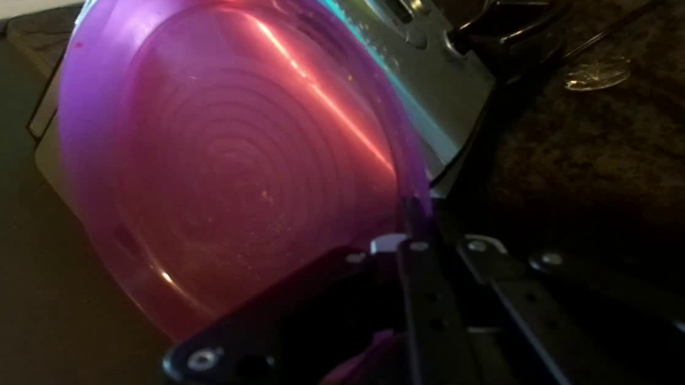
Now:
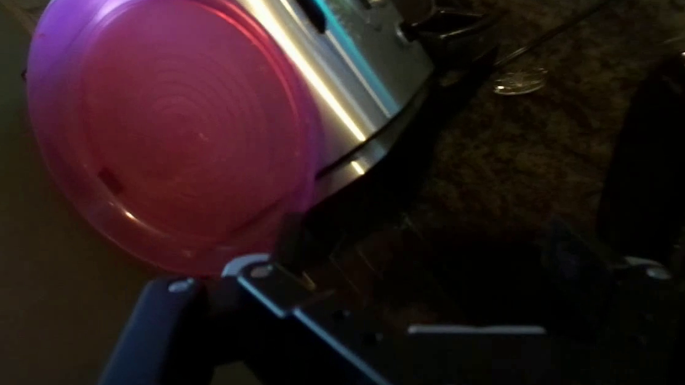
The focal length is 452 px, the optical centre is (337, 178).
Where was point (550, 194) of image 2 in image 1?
[638, 202]
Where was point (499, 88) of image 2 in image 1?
[571, 84]
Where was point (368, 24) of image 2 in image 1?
[408, 43]
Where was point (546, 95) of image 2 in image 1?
[630, 87]
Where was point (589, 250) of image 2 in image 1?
on the gripper
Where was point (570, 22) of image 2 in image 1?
out of view
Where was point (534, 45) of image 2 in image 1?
[613, 29]
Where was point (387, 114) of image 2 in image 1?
[440, 159]
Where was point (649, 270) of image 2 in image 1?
on the gripper
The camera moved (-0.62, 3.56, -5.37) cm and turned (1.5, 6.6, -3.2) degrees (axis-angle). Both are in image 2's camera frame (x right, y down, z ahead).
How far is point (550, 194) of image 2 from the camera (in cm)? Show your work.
Match in image 1: (638, 202)
Lens distortion: small
Without the rotation = (638, 202) rotated by (-1.5, -6.6, 3.2) degrees = (567, 226)
Shift in y = 226 − 194 = 32 px
Pixels from centre = 226 − 178 = 48 px
Depth = (focal length × move down − pixels from centre × move ahead) / shift = (452 × 3.56 − 48 × (-5.37)) / 32 = (1609.12 − (-257.76)) / 32 = 1866.88 / 32 = 58.3 cm
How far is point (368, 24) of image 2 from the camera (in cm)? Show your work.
Match in image 1: (408, 43)
Lens distortion: small
Without the rotation = (408, 43) rotated by (-1.5, -6.6, 3.2) degrees = (362, 60)
Shift in y = 60 − 24 = 36 px
Pixels from centre = 60 − 178 = -118 px
Depth = (focal length × move down − pixels from centre × move ahead) / shift = (452 × 3.56 − (-118) × (-5.37)) / 36 = (1609.12 − 633.66) / 36 = 975.46 / 36 = 27.1 cm
